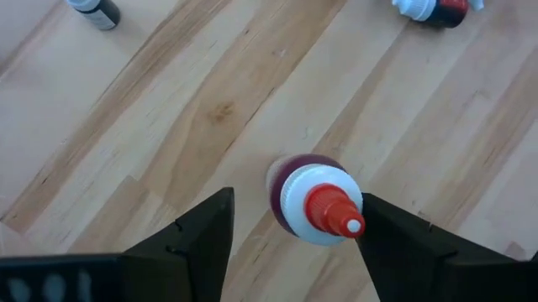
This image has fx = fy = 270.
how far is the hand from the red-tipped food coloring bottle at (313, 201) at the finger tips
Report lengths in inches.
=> 0.9 inches
